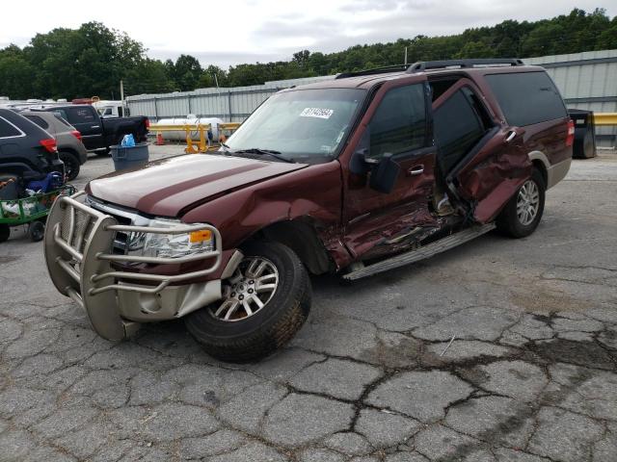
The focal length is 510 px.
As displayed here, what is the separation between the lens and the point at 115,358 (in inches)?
138

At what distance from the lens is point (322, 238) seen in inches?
153

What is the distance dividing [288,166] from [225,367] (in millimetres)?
1513

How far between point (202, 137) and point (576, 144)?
11.4m

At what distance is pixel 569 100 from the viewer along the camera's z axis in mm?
16844

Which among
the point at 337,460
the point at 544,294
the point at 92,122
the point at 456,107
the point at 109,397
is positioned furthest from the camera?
the point at 92,122

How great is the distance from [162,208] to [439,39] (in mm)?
71609

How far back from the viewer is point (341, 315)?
4047mm

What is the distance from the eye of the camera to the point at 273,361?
3.37 m

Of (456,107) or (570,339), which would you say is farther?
(456,107)

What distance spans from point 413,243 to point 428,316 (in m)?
0.89

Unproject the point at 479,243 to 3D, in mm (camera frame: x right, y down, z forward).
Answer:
(1940, 148, 5785)

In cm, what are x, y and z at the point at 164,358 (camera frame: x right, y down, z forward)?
(-98, 87, 347)

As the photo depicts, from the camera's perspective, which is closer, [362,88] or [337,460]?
[337,460]

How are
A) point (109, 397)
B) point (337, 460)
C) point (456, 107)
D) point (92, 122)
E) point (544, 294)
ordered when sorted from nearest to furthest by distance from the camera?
point (337, 460)
point (109, 397)
point (544, 294)
point (456, 107)
point (92, 122)

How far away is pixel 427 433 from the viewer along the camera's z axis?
2.60 m

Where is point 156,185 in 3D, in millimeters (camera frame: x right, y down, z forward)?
(-1055, -318, 3545)

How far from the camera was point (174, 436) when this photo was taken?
2662mm

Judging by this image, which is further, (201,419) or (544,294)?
(544,294)

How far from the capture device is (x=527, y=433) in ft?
8.41

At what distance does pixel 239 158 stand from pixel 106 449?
7.92 feet

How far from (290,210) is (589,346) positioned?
7.26 ft

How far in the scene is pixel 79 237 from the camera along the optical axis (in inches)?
135
